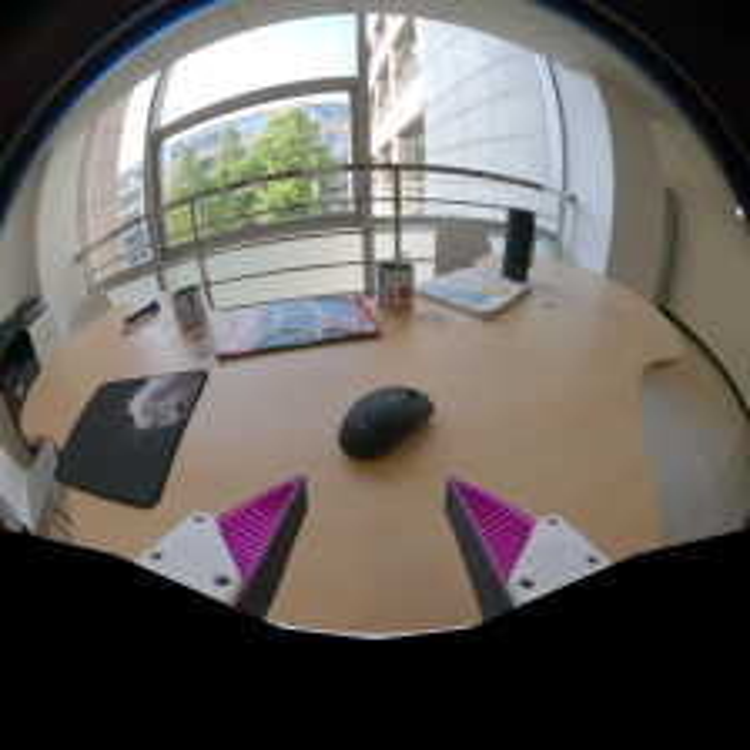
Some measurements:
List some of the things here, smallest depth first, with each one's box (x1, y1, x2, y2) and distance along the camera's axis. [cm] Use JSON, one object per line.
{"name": "black computer mouse", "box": [338, 385, 435, 459], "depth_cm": 27.5}
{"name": "printed cup", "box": [171, 285, 214, 355], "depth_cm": 50.6}
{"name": "printed cup", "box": [375, 261, 415, 308], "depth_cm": 51.7}
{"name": "open booklet", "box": [415, 268, 532, 318], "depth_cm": 60.7}
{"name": "black cylindrical speaker", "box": [502, 208, 536, 281], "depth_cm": 64.9}
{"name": "white chair", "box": [435, 218, 492, 275], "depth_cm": 138.5}

